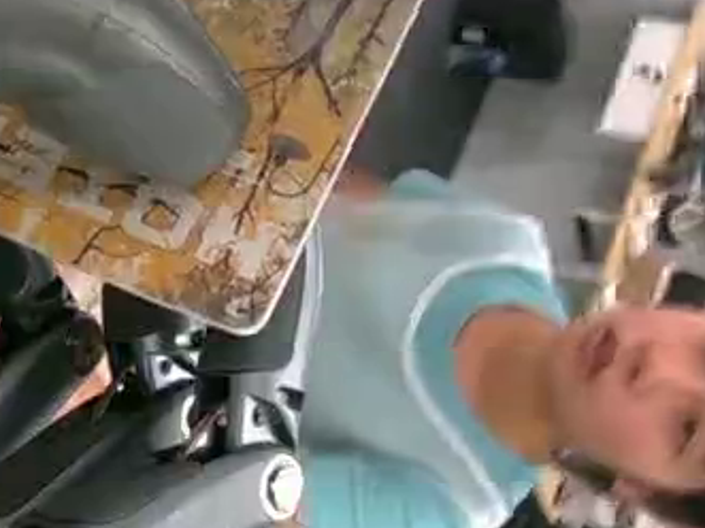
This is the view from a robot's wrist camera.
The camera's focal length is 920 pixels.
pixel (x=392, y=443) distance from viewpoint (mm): 853
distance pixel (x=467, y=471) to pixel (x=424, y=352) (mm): 113
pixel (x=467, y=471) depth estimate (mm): 841
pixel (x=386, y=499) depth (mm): 832
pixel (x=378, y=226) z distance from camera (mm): 910
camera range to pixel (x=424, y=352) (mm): 855
